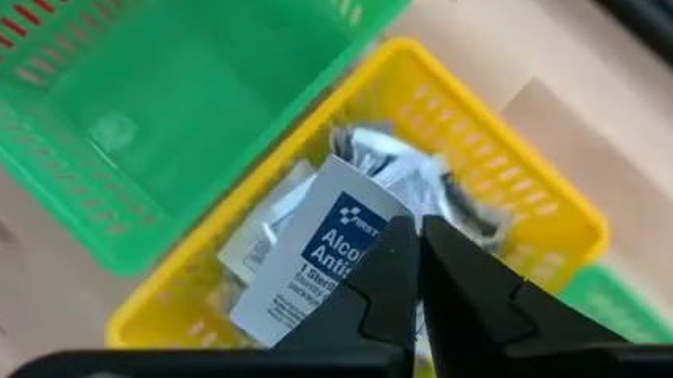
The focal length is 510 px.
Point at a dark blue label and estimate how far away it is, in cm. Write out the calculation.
Pixel: (352, 227)
Edges: (321, 271), (364, 207)
Span in the image = sqrt((364 - 321)^2 + (271 - 207)^2) = 77 px
Physical span: about 2.0 cm
Depth = focal length * physical span / span in the image = 510 * 2.0 / 77 = 13.2 cm
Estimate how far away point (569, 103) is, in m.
0.265
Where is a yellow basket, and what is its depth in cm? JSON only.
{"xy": [401, 88], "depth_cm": 21.9}
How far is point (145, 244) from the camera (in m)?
0.185
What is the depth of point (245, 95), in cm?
24.5
